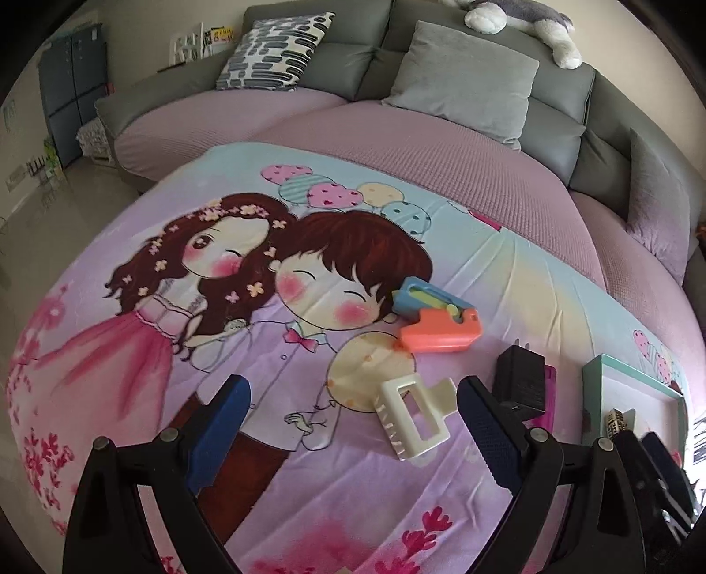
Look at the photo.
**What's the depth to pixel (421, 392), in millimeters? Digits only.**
164

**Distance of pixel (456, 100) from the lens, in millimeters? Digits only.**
525

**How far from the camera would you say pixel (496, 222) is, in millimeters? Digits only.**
339

